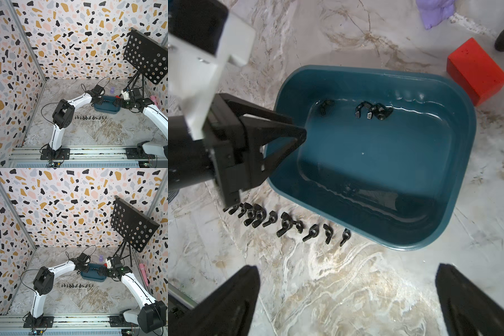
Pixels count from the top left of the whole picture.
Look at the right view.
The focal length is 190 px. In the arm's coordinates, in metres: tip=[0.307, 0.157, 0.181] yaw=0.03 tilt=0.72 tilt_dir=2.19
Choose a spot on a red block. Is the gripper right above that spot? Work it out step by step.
Red block: pixel (476, 71)
Going straight down, the gripper lands at: (405, 225)
Error right in the image ≈ 0.083 m
Error up in the image ≈ 0.157 m
Image right, in the arm's axes = (cos(yaw), sin(yaw)) = (cos(0.03), sin(0.03)) = (1.000, 0.030)
Image up, in the arm's axes = (-sin(yaw), cos(yaw)) = (-0.030, 1.000)
Move = error right × image right + error up × image up = 0.083 × (1.000, 0.030) + 0.157 × (-0.030, 1.000) = (0.078, 0.159) m
New position = tip + move = (0.307, 0.157) + (0.078, 0.159) = (0.385, 0.316) m
Length of the move = √(0.078² + 0.159²) = 0.177 m
Lined up (within 0.02 m)? 0.177 ≥ 0.02, so no
